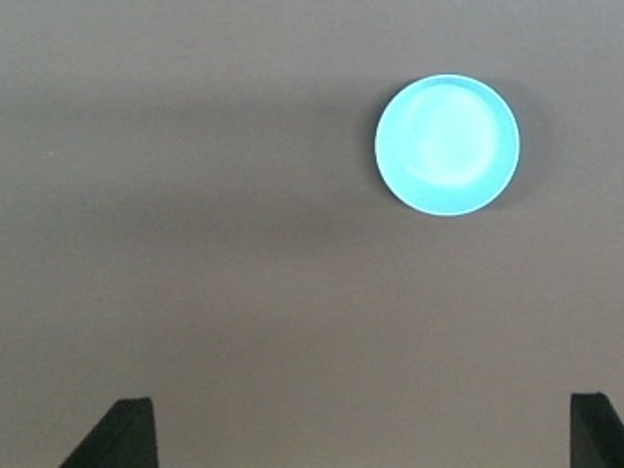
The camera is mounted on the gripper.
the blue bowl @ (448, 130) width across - 12.3cm
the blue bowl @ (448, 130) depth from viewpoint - 61.4cm
